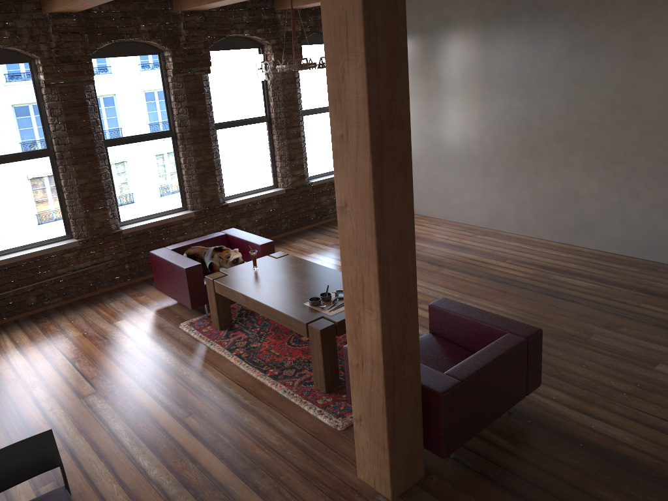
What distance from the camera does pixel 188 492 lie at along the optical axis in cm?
353

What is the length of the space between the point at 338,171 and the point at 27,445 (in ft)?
6.22

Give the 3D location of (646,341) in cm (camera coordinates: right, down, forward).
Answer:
(261, 98, 482)

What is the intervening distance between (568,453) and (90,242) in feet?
17.8

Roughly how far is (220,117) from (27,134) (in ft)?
7.83

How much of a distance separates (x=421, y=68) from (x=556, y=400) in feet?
18.0

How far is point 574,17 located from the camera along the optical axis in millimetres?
6511

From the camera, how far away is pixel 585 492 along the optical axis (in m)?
3.28

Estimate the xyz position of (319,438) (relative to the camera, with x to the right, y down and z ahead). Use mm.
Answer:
(-100, 1460, 3927)

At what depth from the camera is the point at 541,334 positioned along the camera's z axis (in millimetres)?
3926

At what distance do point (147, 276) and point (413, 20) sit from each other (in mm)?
5066

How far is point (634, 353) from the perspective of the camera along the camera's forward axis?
183 inches

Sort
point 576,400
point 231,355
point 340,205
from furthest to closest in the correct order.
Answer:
point 231,355
point 576,400
point 340,205

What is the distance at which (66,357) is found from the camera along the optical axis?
5347mm

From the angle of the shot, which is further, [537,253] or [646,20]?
[537,253]

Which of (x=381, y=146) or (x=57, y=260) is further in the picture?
(x=57, y=260)

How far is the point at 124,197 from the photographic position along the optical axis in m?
7.06

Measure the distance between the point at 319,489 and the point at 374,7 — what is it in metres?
2.72

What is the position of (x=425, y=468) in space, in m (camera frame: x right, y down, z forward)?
(0.56, 1.51, 3.57)

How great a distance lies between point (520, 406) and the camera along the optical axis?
13.4 ft

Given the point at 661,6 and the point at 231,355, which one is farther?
the point at 661,6

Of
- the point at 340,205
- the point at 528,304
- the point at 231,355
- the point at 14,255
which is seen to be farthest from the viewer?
the point at 14,255

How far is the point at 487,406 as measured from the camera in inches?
143
